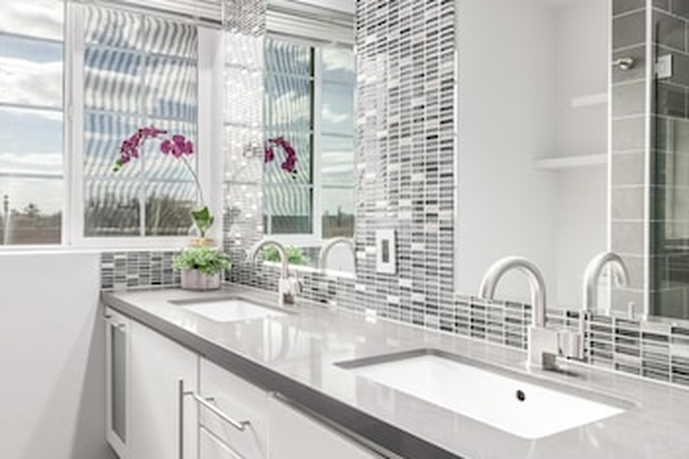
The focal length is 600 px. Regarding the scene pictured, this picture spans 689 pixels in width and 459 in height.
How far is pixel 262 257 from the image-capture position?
7.80 ft

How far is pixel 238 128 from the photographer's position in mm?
2580

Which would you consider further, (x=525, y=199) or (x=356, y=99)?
(x=356, y=99)

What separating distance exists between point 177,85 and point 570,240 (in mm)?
1973

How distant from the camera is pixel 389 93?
5.84ft

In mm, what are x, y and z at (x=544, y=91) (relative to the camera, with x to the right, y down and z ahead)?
(437, -306, 1361)

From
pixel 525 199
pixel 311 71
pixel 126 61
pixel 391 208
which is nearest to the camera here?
pixel 525 199

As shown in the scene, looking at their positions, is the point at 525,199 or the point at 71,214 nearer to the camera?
the point at 525,199

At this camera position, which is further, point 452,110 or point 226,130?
point 226,130

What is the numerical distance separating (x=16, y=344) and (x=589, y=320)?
1982 millimetres

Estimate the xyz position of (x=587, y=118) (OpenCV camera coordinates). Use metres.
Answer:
(0.50, -0.23, 1.28)

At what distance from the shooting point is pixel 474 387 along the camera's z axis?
4.34 ft

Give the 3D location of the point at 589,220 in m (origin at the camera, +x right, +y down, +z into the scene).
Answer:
(0.50, -0.02, 1.27)

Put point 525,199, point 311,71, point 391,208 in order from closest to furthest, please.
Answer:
point 525,199, point 391,208, point 311,71

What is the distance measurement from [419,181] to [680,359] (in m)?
0.76

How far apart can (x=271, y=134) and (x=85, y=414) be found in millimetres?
1356

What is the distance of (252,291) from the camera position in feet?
7.92

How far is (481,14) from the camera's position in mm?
1504

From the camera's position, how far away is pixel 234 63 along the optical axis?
2614 millimetres

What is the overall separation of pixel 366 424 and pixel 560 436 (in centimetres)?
28

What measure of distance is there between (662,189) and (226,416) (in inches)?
40.9

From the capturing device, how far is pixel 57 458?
226cm

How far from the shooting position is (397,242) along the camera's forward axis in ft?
5.76
